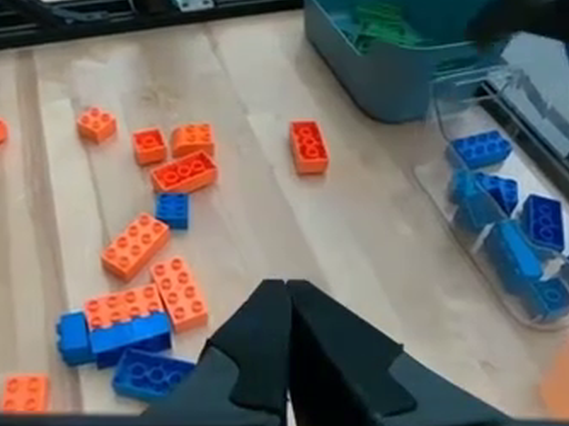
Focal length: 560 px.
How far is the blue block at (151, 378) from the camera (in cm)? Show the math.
Actual span: about 3.6 cm
Opposite edges: (146, 401), (157, 355)
Span in the image = sqrt((157 - 146)^2 + (401 - 355)^2) = 47 px
Depth = focal length * actual span / span in the image = 560 * 3.6 / 47 = 42.9 cm
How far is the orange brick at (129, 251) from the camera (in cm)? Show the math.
Actual span: about 6.6 cm
Opposite edges: (110, 272), (158, 221)
Span in the image = sqrt((158 - 110)^2 + (272 - 221)^2) = 70 px
Depth = focal length * actual span / span in the image = 560 * 6.6 / 70 = 52.8 cm
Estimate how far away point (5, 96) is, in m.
0.674
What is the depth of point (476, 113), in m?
0.690
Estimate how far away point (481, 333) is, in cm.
49.4
